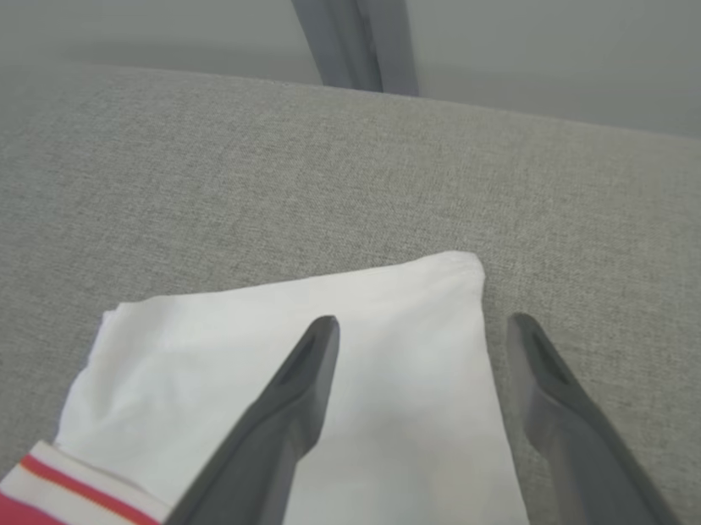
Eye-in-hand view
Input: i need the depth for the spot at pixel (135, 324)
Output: 16.7 cm
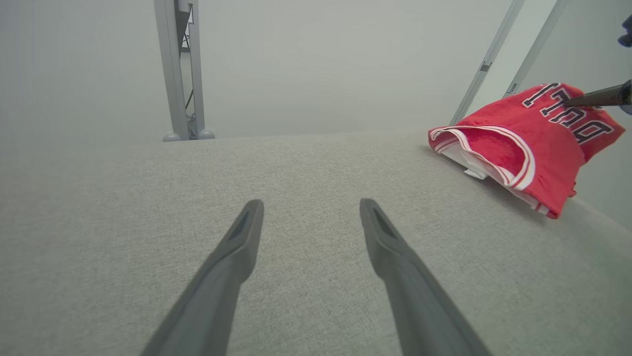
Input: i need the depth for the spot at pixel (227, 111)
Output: 58.5 cm
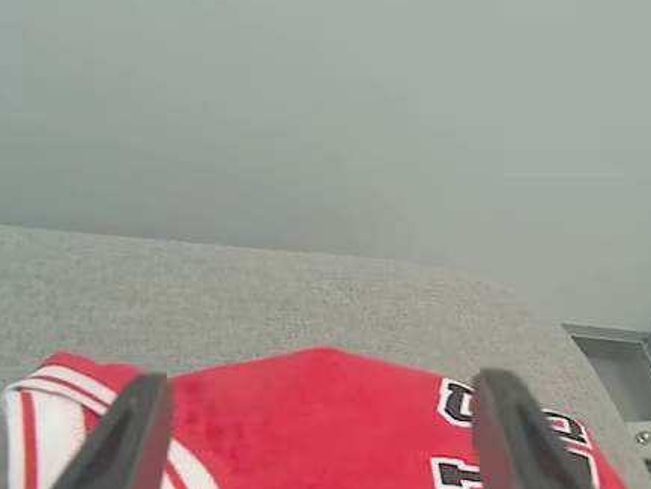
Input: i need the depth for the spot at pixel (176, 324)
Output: 33.3 cm
